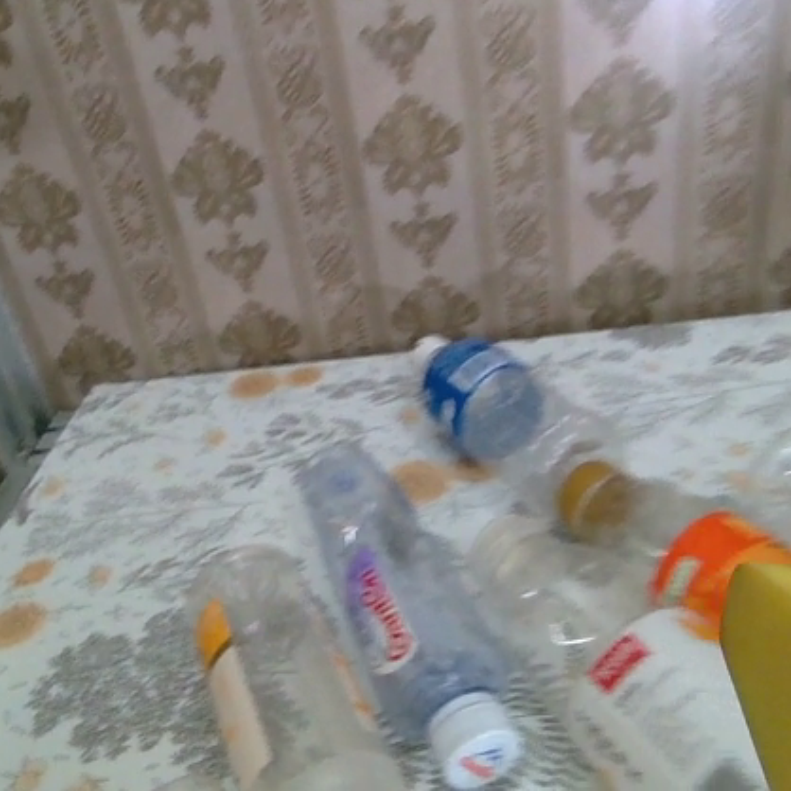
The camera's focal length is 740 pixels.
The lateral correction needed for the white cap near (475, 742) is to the right.
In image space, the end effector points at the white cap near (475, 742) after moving down.
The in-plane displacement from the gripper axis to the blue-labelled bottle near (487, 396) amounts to 86 mm right and 142 mm down.
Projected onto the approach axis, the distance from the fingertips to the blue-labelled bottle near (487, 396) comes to 296 mm.
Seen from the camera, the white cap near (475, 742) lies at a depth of 265 mm.
